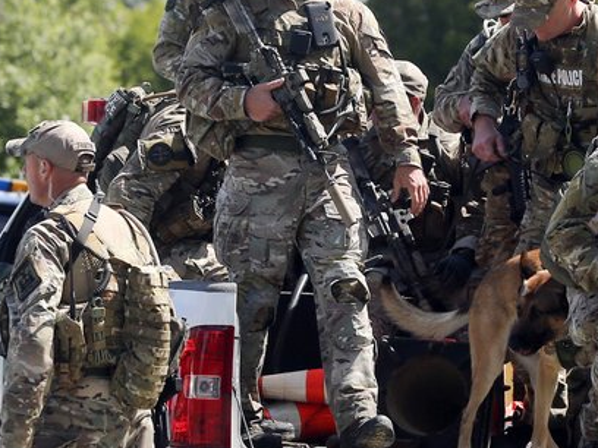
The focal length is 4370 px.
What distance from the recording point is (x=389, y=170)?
17337 millimetres

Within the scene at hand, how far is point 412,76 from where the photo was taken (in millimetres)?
19239

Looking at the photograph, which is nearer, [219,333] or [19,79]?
[219,333]

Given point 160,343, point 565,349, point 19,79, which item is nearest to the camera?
point 160,343

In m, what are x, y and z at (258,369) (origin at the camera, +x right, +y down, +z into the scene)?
(-0.15, 0.53, 15.83)

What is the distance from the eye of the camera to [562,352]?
1575 centimetres

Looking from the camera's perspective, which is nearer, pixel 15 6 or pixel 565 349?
pixel 565 349

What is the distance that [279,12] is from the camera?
1640 cm

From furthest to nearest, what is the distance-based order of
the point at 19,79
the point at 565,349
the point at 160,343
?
the point at 19,79 > the point at 565,349 > the point at 160,343

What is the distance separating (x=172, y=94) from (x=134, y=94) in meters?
0.58

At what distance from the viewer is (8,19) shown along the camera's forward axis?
220ft

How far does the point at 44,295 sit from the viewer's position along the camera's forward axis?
514 inches

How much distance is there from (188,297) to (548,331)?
173cm

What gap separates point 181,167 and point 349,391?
3.33 metres

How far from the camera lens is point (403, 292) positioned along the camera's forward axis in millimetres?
17027

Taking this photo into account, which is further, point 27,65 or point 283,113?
point 27,65

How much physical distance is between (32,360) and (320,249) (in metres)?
3.06

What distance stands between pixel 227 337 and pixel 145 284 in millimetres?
1008

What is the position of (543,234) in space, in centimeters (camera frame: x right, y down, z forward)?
(89, 4, 1597)

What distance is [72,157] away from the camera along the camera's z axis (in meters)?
13.6

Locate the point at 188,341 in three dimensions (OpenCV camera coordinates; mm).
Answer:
(-362, 386, 14296)

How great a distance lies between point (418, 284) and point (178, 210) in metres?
1.91

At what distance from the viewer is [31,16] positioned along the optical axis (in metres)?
67.0
